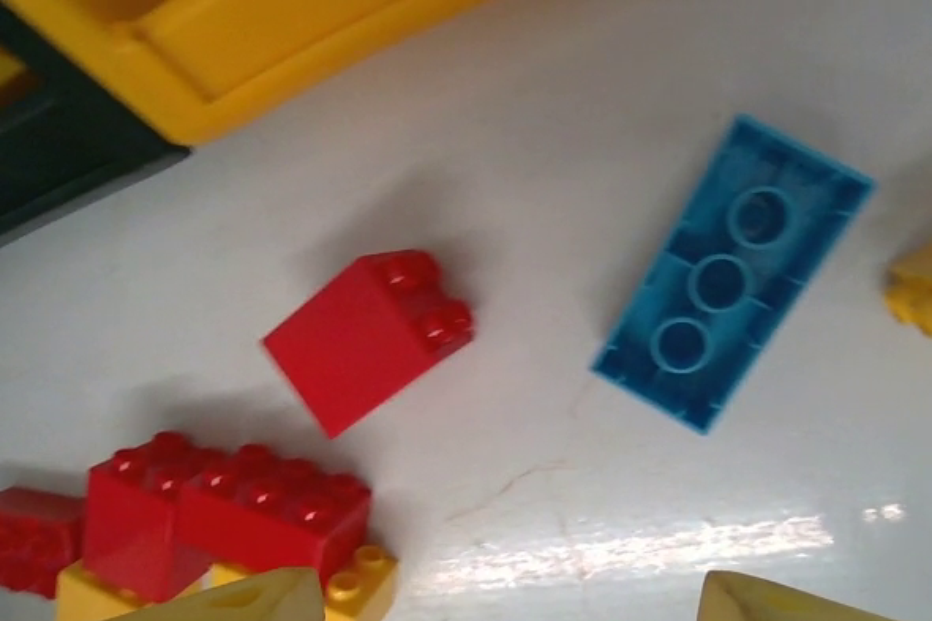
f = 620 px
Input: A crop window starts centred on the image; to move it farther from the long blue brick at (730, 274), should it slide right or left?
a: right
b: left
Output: b
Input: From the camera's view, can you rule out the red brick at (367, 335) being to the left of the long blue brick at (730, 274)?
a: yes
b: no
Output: b
